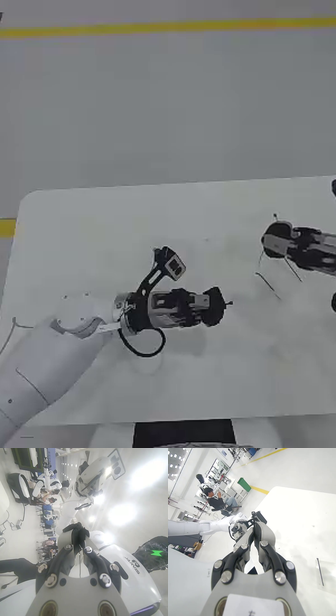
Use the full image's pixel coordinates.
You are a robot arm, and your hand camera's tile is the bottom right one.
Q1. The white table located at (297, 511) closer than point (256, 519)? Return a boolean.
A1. False

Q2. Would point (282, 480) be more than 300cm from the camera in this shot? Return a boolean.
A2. False

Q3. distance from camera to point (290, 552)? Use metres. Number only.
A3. 0.378

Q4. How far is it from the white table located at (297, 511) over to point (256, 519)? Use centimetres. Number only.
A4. 30.1

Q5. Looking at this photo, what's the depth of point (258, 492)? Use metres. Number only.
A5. 2.121

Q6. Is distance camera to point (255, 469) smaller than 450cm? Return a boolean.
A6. True

